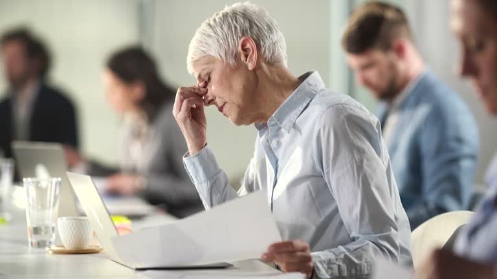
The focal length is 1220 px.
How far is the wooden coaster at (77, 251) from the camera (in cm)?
241.2
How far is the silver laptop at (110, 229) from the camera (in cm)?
222.5
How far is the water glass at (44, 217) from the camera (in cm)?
247.5
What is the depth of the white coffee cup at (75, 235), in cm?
241.9
